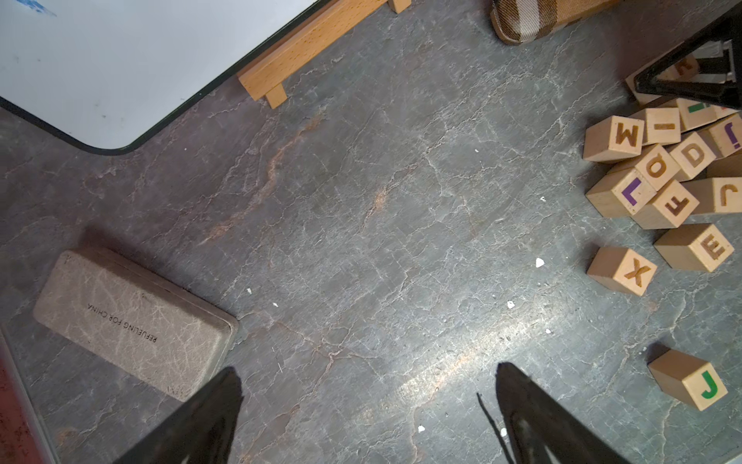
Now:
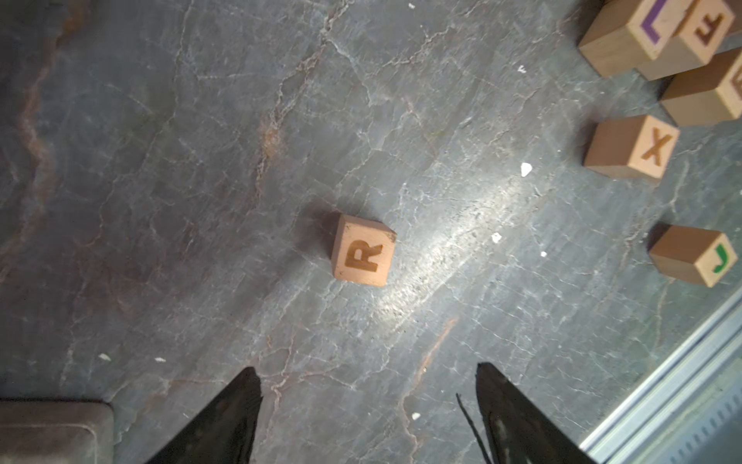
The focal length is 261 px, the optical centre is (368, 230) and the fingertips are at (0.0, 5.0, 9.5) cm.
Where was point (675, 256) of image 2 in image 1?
[668, 373]
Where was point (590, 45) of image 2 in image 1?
[592, 195]
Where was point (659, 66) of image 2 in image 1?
[645, 220]
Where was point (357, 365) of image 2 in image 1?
[389, 362]
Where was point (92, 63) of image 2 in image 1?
[311, 143]
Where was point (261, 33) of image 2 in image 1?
[392, 147]
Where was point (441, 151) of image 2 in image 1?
[480, 233]
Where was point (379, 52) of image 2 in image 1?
[452, 169]
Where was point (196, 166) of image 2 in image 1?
[337, 202]
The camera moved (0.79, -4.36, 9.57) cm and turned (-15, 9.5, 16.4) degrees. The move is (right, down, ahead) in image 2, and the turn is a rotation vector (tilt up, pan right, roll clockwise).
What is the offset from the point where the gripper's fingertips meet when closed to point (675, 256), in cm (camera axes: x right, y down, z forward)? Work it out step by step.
In image 1: (668, 373)
Lens distortion: small
Corrected for the turn = (668, 373) rotated by (15, -9.5, -16.4) degrees = (584, 216)
Parallax in x = 584 − 675 = -91 px
Pixels from centre = 584 − 368 = 216 px
Depth = (focal length × move right − pixels from centre × move ahead) ÷ parallax = (261 × 0.79 − 216 × 9.57) ÷ (-91) = (206.19 − 2067.12) ÷ (-91) = -1860.93 ÷ (-91) = 20.4 cm
Right of the camera ≈ 24.2 cm
Down from the camera ≈ 1.9 cm
Offset = (right, down, depth) − fingertips = (24.2, 1.9, 20.4) − (0.0, 5.0, 9.5) = (24.2, -3.1, 10.9) cm
If I closed now, would that point be between the fingertips? no
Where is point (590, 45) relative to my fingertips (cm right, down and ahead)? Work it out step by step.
In image 1: (592, 195)
Lens distortion: small
Corrected for the turn = (592, 195) rotated by (15, -9.5, -16.4) degrees = (516, 74)
Parallax in x = 516 − 590 = -74 px
Pixels from centre = 516 − 368 = 148 px
Depth = (focal length × move right − pixels from centre × move ahead) ÷ parallax = (261 × 0.79 − 148 × 9.57) ÷ (-74) = (206.19 − 1416.36) ÷ (-74) = -1210.17 ÷ (-74) = 16.4 cm
Right of the camera ≈ 14.1 cm
Down from the camera ≈ -10.9 cm
Offset = (right, down, depth) − fingertips = (14.1, -10.9, 16.4) − (0.0, 5.0, 9.5) = (14.1, -15.9, 6.9) cm
If I closed now, would that point be between the fingertips? no
